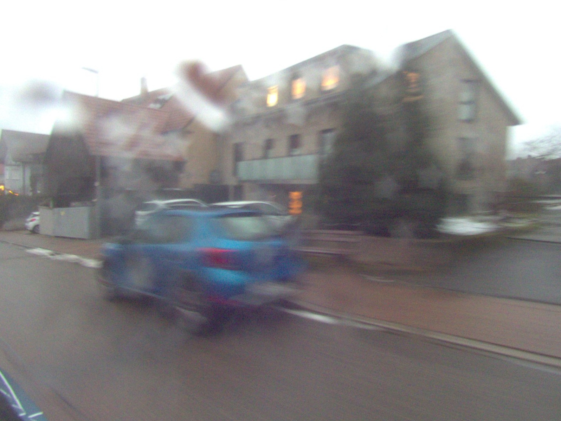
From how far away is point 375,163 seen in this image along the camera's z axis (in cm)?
778

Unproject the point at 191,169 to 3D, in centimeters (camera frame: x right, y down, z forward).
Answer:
(-552, -249, 2178)

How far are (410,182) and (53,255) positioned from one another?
524 inches

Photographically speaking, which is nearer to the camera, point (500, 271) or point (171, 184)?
point (500, 271)

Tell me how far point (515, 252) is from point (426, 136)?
316 centimetres

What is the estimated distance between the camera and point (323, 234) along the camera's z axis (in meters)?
8.17

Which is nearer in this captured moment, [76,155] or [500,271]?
[500,271]

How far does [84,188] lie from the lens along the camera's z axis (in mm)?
23954

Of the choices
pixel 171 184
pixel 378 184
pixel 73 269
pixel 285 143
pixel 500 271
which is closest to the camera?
pixel 500 271

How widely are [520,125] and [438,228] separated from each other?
51.4ft

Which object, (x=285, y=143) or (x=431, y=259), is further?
(x=285, y=143)

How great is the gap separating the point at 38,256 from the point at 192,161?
10463mm

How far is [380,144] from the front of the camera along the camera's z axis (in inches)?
315

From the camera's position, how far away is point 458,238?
7.43 m

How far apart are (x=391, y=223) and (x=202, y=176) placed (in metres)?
16.8

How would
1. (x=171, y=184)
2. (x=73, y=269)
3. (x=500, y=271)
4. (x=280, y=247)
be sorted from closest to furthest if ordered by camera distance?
(x=280, y=247)
(x=500, y=271)
(x=73, y=269)
(x=171, y=184)

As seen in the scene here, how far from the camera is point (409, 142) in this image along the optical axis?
24.3 ft

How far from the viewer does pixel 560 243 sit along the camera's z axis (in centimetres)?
773

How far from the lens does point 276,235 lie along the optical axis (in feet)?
16.1

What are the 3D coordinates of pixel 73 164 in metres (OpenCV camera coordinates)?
(-11.58, -2.49, 19.81)

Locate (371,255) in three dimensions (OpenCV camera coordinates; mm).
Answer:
(2123, 1014, 8185)

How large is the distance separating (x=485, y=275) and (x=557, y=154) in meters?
18.5

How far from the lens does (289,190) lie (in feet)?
61.6
